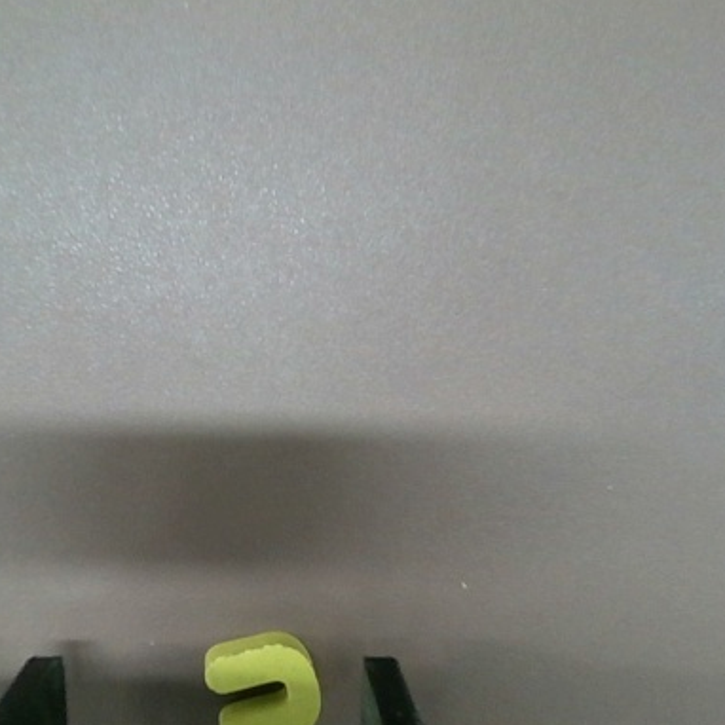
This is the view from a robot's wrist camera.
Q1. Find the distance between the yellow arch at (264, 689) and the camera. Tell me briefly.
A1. The depth is 0.168 metres.

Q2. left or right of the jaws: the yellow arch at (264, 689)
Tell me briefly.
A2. Right, judging by the image.

